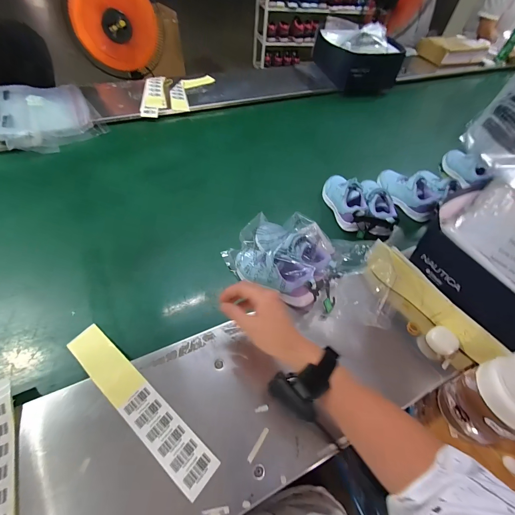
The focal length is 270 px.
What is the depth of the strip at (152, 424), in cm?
40.3
